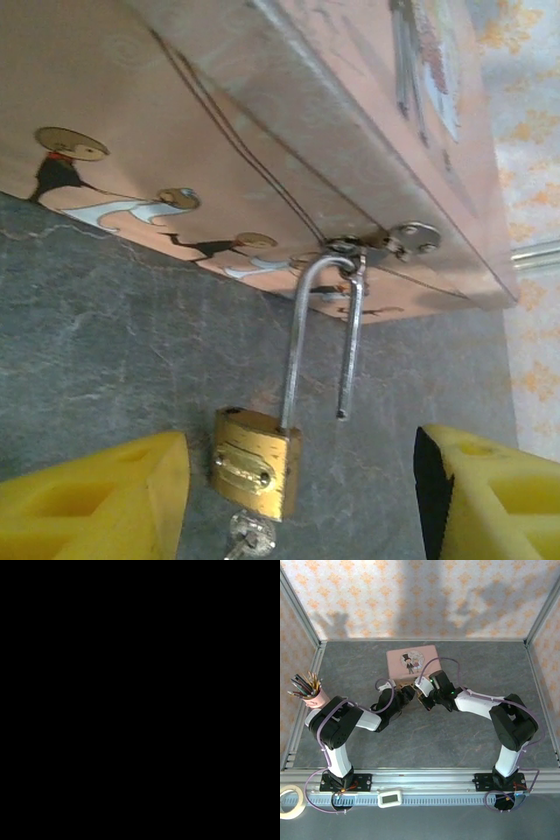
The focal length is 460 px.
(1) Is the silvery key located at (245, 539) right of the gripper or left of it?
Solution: From what I can see, left.
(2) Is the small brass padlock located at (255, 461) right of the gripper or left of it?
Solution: From what I can see, left.
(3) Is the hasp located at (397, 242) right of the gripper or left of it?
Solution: From what I can see, right.
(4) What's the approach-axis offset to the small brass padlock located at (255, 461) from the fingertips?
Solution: Looks like 1.2 inches.
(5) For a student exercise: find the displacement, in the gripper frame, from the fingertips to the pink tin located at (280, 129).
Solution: Estimate: 0.2 inches left, 2.4 inches up and 0.7 inches forward.
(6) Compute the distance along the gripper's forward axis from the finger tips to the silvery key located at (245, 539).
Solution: 1.3 inches forward.
